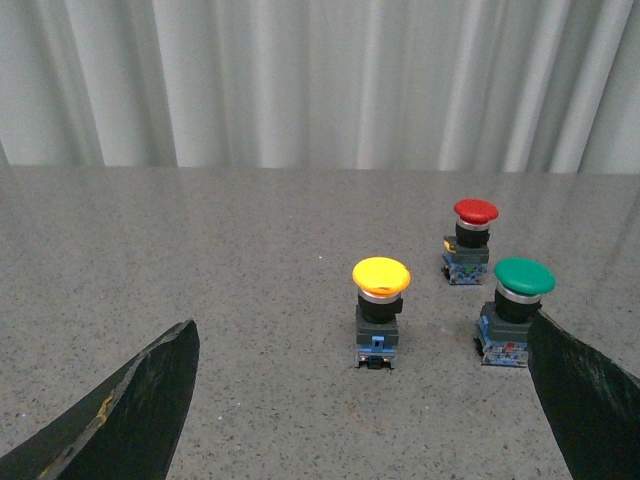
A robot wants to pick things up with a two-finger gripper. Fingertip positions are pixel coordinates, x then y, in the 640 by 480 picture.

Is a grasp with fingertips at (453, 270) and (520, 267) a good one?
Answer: No

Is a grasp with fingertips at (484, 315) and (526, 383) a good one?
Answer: No

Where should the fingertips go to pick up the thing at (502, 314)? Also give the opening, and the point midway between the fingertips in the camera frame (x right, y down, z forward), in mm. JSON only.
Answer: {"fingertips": [[471, 292], [561, 320]], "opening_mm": 61, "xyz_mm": [140, 43, 286]}

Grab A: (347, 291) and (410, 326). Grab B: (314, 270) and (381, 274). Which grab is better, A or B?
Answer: A

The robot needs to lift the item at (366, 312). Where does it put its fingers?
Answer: [[335, 302], [419, 312]]

